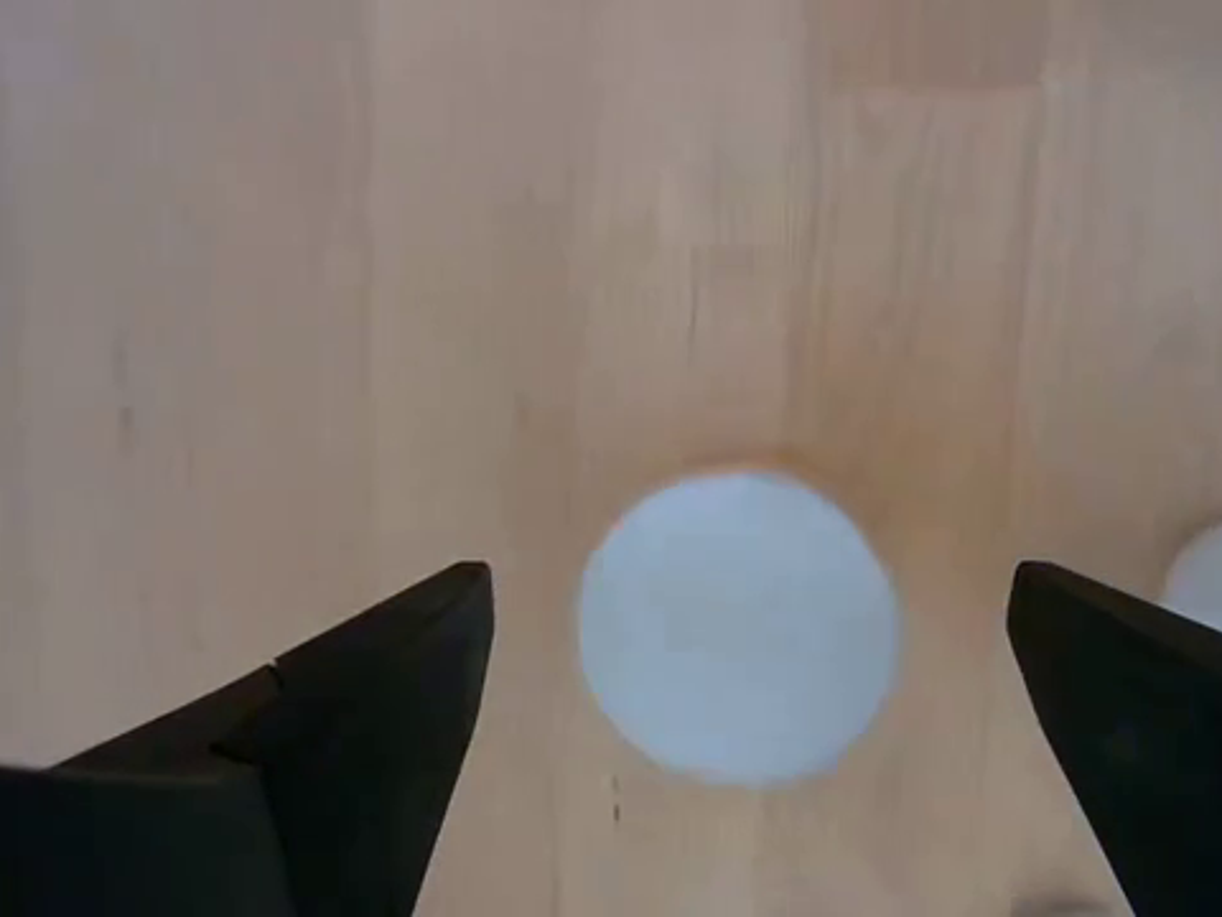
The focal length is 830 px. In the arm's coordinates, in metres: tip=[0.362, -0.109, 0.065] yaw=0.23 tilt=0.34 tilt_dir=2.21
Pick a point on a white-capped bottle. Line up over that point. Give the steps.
White-capped bottle: at (739, 625)
Going straight down, the gripper lands at: (749, 601)
Offset right in the image ≈ -0.002 m
Offset up in the image ≈ -0.004 m
Image right, in the arm's axes = (cos(yaw), sin(yaw)) = (cos(0.23), sin(0.23)) = (0.974, 0.228)
Image up, in the arm's axes = (-sin(yaw), cos(yaw)) = (-0.228, 0.974)
Move = offset right · image right + offset up · image up = -0.002 · (0.974, 0.228) + (-0.004) · (-0.228, 0.974) = (-0.001, -0.004) m
Goal = tip + move = (0.362, -0.109) + (-0.001, -0.004) = (0.361, -0.113) m
Distance to move = √((-0.001)² + (-0.004)²) = 0.004 m
Already lined up (within 0.02 m)? 0.004 < 0.02, so yes
